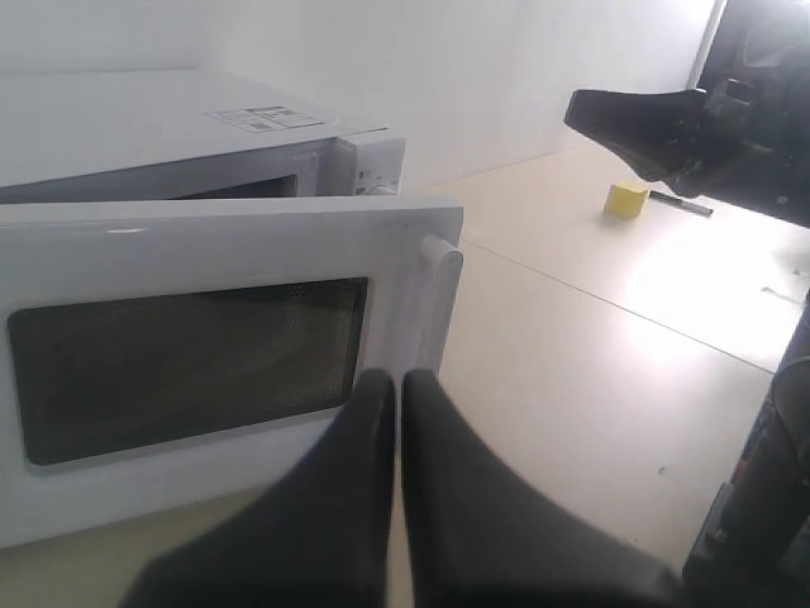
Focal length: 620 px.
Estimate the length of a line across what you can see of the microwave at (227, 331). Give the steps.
True size: about 26.9 cm
Edges: (214, 155), (240, 489)
Size in the image = sqrt((240 - 214)^2 + (489 - 155)^2) = 335 px
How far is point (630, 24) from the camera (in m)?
1.763
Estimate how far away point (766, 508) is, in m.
0.486
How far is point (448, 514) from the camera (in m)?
0.067
